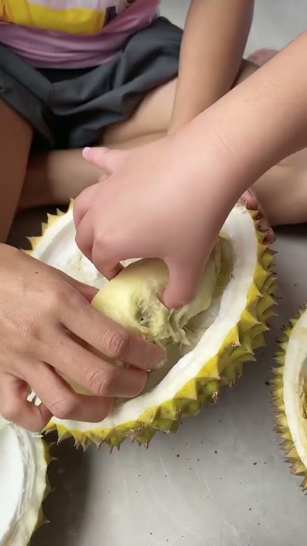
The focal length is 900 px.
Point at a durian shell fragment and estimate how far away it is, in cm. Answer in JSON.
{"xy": [211, 370], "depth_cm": 64.4}
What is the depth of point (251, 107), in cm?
58.8
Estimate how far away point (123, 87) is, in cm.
86.1
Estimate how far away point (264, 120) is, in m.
0.588
